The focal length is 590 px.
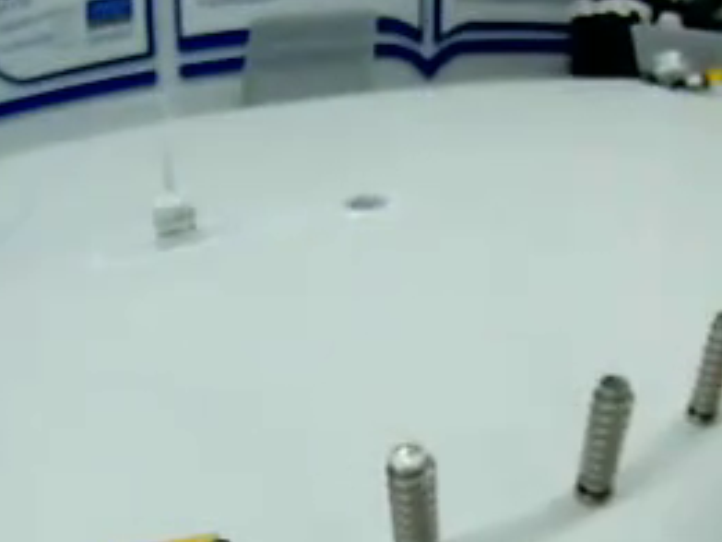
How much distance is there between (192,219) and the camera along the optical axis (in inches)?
18.25

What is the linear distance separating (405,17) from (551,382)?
2.198 metres

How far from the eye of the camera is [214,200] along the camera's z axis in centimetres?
57.3

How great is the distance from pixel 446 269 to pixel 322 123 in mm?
531

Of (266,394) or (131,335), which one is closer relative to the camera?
(266,394)

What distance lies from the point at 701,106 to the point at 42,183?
1145mm

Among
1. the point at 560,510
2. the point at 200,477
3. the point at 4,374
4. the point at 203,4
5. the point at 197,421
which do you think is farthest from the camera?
the point at 203,4

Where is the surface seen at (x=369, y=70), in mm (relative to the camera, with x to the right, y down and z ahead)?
(8, -593, 1680)

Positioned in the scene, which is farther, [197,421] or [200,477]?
[197,421]

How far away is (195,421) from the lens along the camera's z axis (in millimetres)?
281

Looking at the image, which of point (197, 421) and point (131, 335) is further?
point (131, 335)

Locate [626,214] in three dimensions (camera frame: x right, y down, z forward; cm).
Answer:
(23.5, -5.1, 48.2)

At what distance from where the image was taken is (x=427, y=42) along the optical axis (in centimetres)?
227.8

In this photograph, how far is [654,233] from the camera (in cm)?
44.0

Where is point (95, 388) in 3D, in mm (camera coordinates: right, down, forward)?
(-155, 65, 308)

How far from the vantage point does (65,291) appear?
42.0 cm

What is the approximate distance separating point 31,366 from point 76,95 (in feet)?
6.309

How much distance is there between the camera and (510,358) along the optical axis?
1.004ft

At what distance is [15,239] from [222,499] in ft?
1.448

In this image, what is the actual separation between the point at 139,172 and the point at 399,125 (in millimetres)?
367

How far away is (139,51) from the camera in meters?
1.925

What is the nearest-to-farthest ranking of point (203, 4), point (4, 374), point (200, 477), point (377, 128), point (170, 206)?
point (200, 477), point (4, 374), point (170, 206), point (377, 128), point (203, 4)

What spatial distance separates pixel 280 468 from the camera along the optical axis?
0.813 ft
